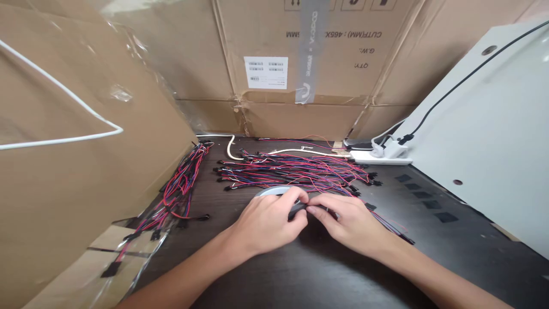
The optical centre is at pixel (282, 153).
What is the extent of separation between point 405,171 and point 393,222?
21.1cm

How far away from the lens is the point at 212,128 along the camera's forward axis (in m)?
0.51

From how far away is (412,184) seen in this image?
1.089 ft

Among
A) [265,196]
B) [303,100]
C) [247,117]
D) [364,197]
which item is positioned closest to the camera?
[265,196]

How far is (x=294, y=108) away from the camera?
1.283 feet

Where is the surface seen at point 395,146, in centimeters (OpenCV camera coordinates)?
(29.9, -2.5, 35.6)

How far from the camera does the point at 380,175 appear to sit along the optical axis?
0.35 m

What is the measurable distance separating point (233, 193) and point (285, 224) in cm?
18.0

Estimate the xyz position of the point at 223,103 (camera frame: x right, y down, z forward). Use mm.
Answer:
(-174, -200, 399)

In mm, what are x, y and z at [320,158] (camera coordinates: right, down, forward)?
(111, 19, 390)

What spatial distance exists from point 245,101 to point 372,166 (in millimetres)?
439

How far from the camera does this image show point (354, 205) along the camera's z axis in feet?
0.57

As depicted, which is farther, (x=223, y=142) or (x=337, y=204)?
(x=223, y=142)

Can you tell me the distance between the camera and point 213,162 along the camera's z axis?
0.40 meters

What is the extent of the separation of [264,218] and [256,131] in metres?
0.40

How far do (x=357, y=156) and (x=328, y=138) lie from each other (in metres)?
0.15

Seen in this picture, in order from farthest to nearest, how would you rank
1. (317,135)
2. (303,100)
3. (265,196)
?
(317,135) → (303,100) → (265,196)

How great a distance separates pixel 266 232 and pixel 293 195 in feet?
0.21

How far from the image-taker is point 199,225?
249 millimetres

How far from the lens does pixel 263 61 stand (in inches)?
12.09

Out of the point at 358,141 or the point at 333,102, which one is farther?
the point at 358,141

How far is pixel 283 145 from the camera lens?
47.1 cm

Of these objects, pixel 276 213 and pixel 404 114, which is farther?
pixel 404 114
